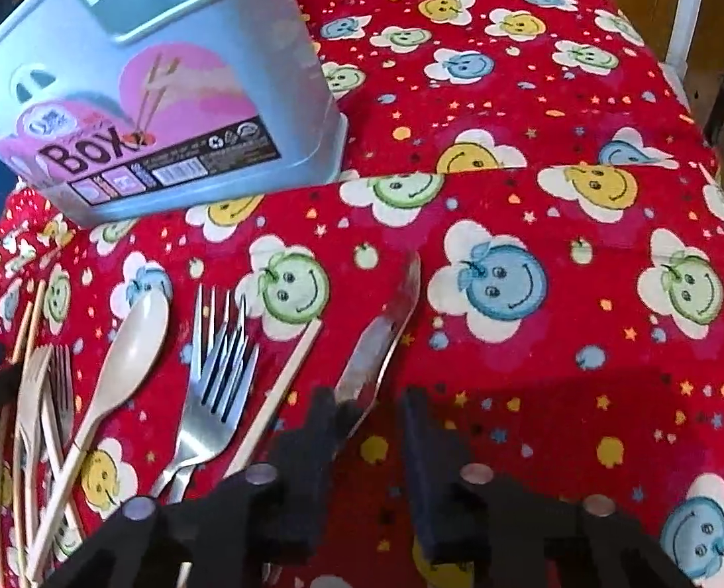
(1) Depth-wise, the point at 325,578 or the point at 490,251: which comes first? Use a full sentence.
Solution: For the point at 325,578 versus the point at 490,251, closer to the camera is the point at 325,578.
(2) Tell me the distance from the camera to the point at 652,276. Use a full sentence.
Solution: The point at 652,276 has a depth from the camera of 11.4 cm.
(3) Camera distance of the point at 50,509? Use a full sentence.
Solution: In this image, the depth of the point at 50,509 is roughly 12.8 cm.
